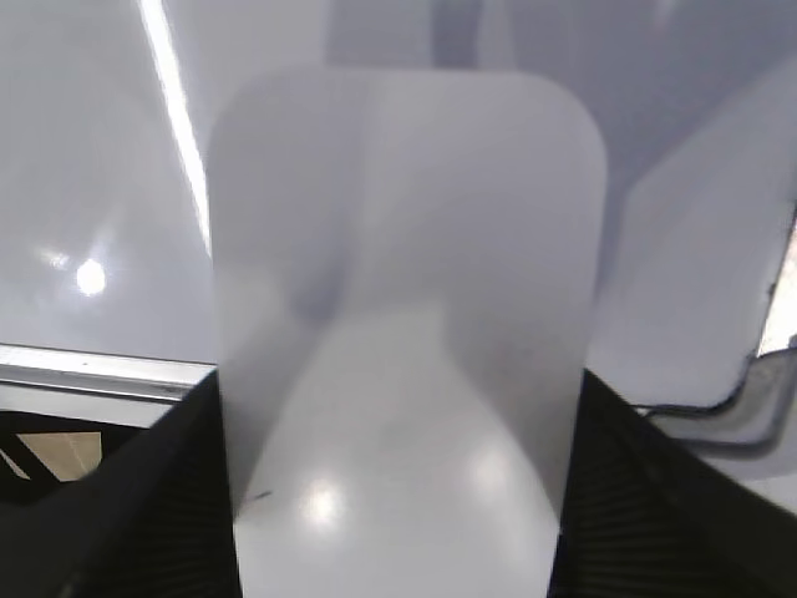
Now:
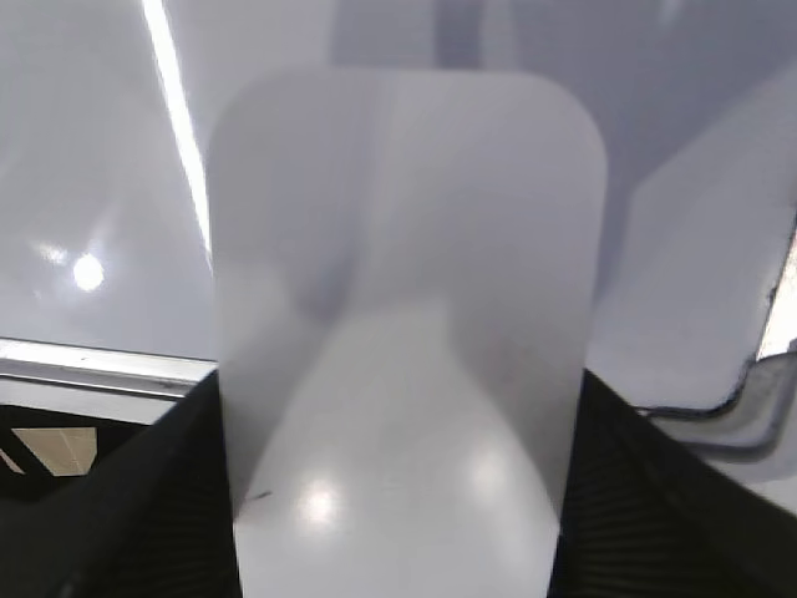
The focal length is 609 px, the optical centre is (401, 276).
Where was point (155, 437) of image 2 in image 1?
on the gripper
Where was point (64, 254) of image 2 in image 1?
[65, 260]
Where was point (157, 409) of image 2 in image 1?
[156, 412]
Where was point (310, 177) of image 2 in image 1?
[309, 176]
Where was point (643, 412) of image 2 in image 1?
[642, 411]
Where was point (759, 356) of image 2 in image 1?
[759, 353]
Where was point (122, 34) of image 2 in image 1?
[121, 39]
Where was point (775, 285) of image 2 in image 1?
[774, 281]
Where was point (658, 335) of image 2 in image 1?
[658, 333]
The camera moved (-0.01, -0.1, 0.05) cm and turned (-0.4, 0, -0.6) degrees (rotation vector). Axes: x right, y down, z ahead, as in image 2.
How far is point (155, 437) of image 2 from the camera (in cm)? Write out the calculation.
Same point in image 1: it moves with the camera, so can't triangulate
Estimated depth ≈ 9.0 cm
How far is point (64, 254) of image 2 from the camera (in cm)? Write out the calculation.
Same point in image 1: (65, 260)
Lens distortion: small
Without the rotation = (65, 260) rotated by (0.4, 0, 0.6) degrees = (65, 252)
Parallax in y = 252 - 254 = -2 px, too small to triangulate
Estimated depth ≈ 20.5 cm
